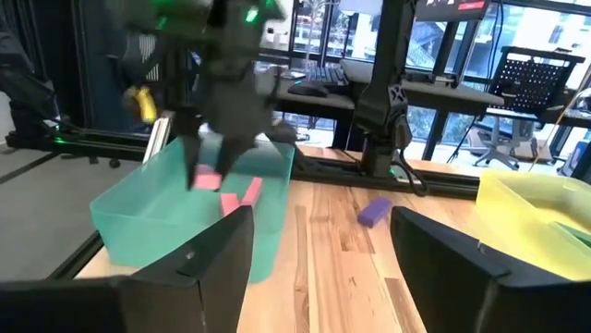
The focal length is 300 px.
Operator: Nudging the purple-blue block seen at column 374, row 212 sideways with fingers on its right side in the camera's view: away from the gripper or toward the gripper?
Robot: toward the gripper
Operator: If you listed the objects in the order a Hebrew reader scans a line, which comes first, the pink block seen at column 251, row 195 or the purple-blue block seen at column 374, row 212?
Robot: the purple-blue block
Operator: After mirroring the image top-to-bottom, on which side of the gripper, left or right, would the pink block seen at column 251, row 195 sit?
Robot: left
